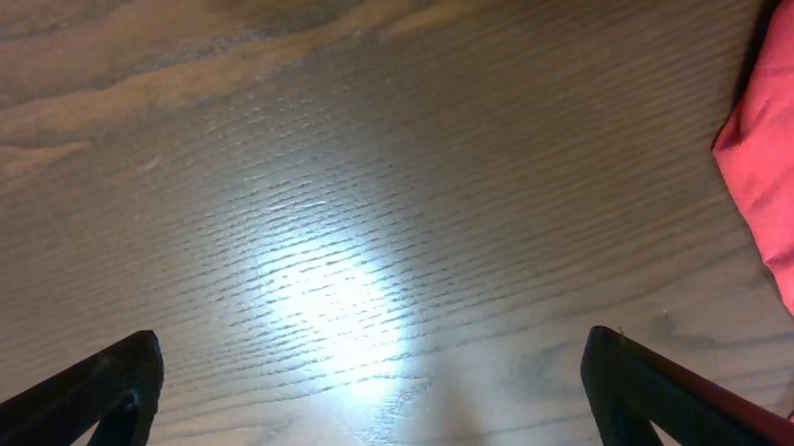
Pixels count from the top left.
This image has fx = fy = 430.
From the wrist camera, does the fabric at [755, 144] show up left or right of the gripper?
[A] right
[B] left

[A]

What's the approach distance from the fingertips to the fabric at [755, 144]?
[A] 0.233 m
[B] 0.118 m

[B]

